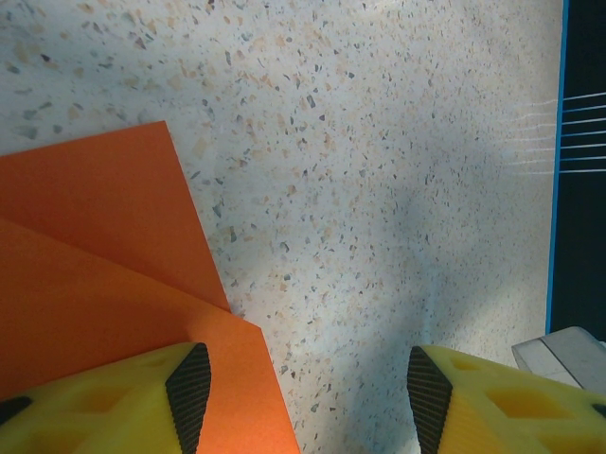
Prompt: Need the left-right offset of the layered orange paper near column 95, row 246 wrt the fingertips. Answer in centimeters. Tell me briefly.
Response: I'd say 4.5 cm left.

Prompt: Tell me whether the layered orange paper near column 95, row 246 is above or below the gripper axis in the wrist view, and how far. Answer in centimeters. Tell me briefly.
Response: Roughly 3.4 cm up.

